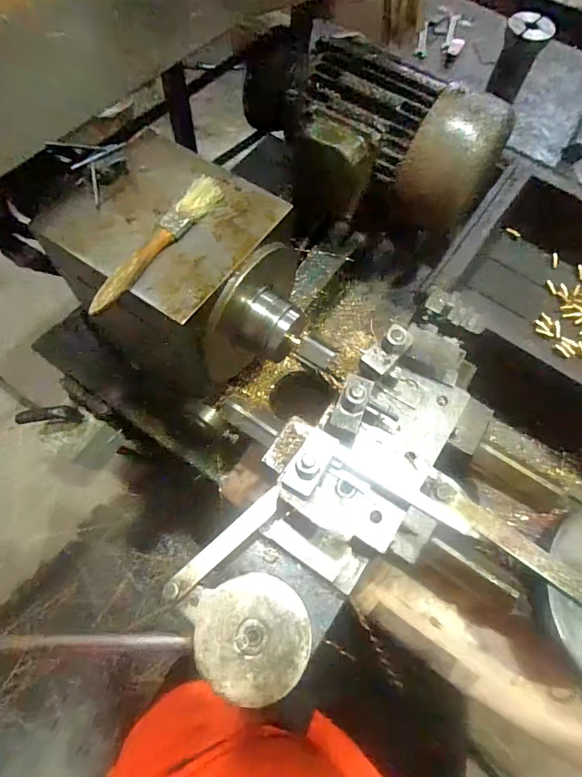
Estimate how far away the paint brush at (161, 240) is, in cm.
36.1
